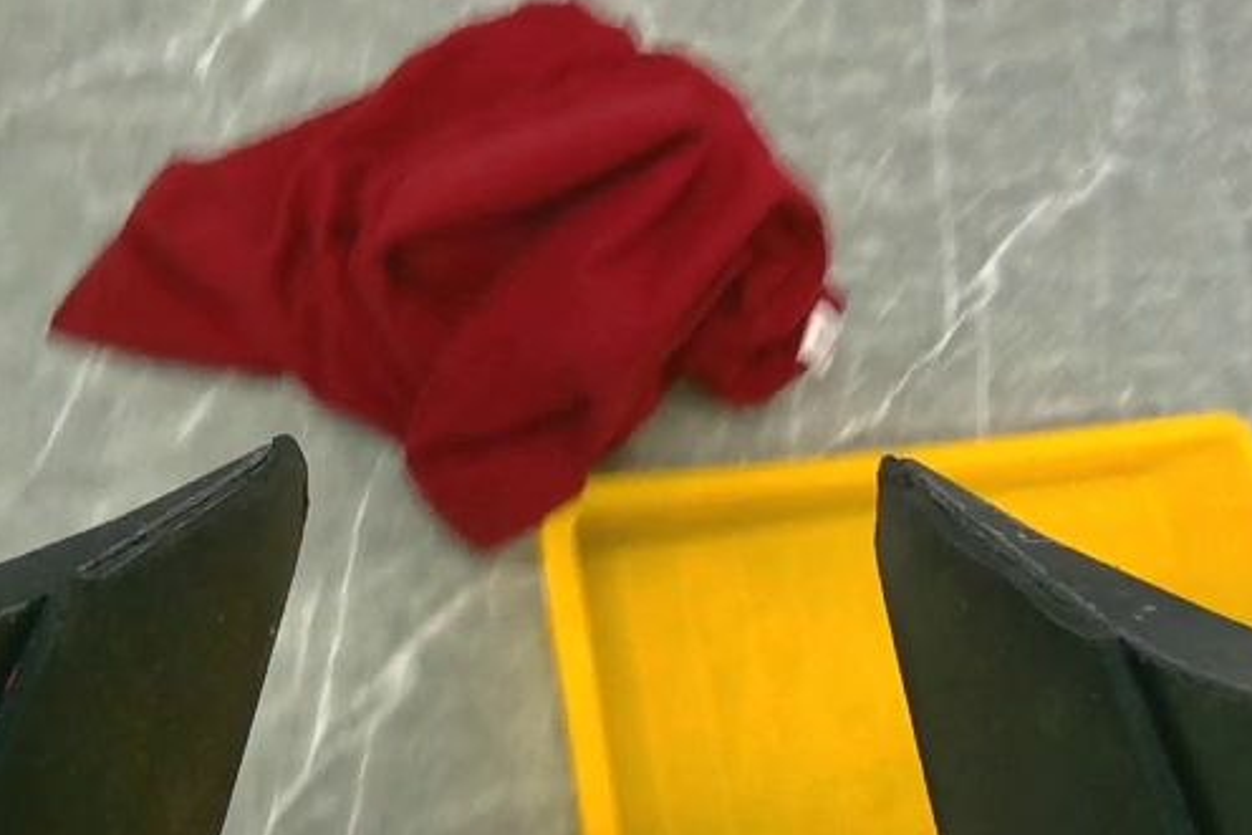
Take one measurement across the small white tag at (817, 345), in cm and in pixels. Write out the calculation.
True size: about 3.4 cm
Endpoints: (810, 371), (829, 303)
Apparent size = sqrt((829 - 810)^2 + (371 - 303)^2) = 71 px
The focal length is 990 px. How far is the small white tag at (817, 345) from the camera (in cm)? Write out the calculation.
Distance from the camera = focal length * true size / apparent size = 990 * 3.4 / 71 = 47.4 cm
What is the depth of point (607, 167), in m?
0.376
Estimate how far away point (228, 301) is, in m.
0.395
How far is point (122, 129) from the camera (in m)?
0.440
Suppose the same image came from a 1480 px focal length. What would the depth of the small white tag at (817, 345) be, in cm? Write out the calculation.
Distance from the camera = focal length * true size / apparent size = 1480 * 3.4 / 71 = 70.9 cm
